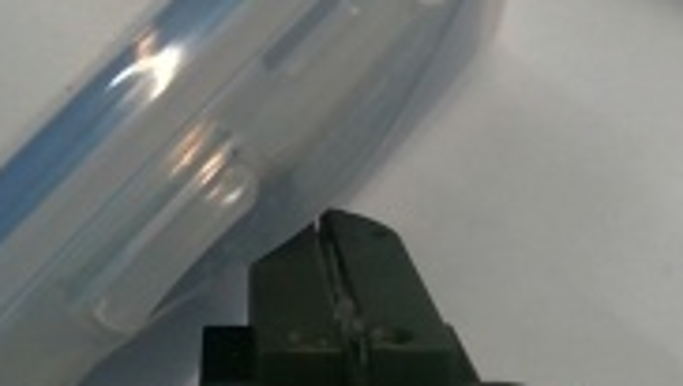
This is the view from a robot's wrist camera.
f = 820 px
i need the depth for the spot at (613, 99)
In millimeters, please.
145 millimeters.
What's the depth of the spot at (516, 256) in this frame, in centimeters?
13.4 centimeters.
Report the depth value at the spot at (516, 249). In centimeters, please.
13.5 centimeters.
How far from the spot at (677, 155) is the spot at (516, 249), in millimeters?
31 millimeters.
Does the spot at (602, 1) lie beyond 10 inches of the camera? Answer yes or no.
No.
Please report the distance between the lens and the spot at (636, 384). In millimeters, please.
125 millimeters.
